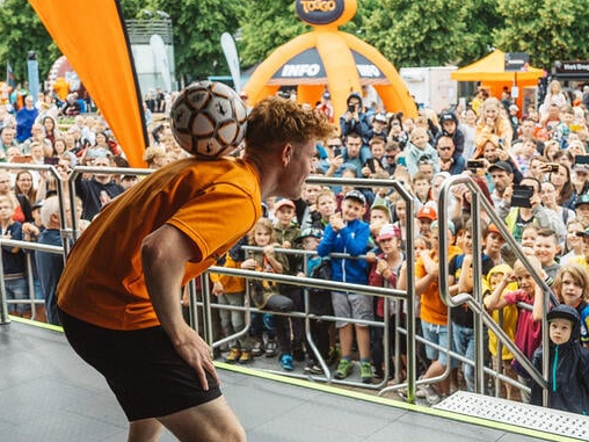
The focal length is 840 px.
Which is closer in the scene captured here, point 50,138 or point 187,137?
point 187,137

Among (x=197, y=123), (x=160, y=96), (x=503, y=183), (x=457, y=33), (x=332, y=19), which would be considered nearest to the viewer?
(x=197, y=123)

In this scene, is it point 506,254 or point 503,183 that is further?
point 503,183

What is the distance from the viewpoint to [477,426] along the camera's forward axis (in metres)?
4.44

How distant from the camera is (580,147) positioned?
12.0 meters

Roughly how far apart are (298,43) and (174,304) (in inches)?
831

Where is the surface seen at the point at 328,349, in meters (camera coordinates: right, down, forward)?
(0.30, 1.14, 7.45)

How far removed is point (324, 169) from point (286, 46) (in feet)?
39.8

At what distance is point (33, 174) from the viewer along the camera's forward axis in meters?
9.19

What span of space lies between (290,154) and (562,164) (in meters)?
6.83

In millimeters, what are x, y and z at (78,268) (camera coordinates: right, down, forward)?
(-732, 161, 2799)

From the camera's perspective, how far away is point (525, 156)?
39.5 ft

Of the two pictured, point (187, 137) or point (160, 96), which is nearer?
point (187, 137)

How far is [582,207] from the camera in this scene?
24.1 ft

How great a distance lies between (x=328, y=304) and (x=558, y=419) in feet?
9.54

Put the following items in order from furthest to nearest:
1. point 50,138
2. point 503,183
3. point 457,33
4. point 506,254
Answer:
point 457,33
point 50,138
point 503,183
point 506,254

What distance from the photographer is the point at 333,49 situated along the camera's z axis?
22.4 meters

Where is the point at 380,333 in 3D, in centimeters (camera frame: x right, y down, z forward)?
(72, 95, 713)

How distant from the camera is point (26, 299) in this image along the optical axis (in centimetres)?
802

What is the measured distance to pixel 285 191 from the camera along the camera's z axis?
2829mm

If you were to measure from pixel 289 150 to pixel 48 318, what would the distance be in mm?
5230

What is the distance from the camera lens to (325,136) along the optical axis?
2.79 meters

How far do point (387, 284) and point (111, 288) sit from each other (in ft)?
14.0
